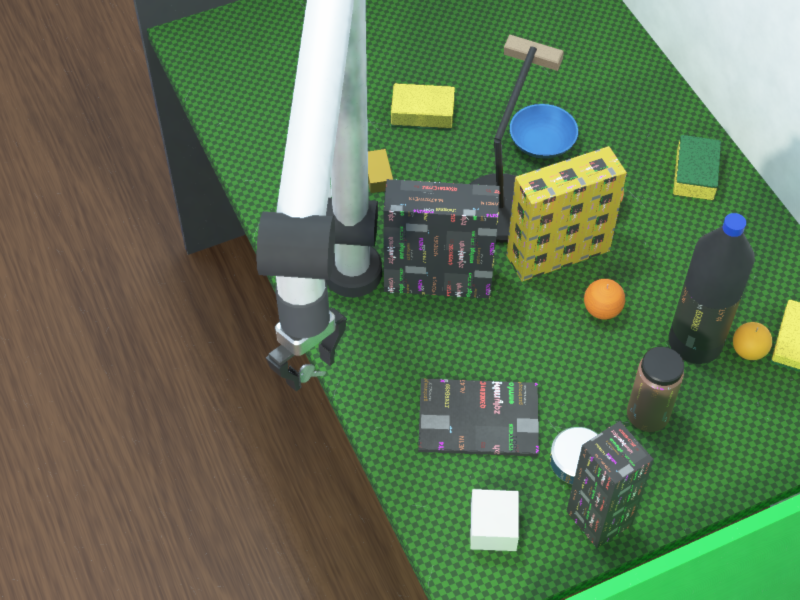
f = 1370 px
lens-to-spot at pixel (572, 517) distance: 2.02 m
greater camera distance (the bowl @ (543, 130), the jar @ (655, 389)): the bowl
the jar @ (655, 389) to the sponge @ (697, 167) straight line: 0.53 m
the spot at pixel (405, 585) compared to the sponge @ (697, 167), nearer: the sponge @ (697, 167)
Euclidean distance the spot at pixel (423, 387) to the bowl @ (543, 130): 0.58 m
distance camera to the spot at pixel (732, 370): 2.18 m
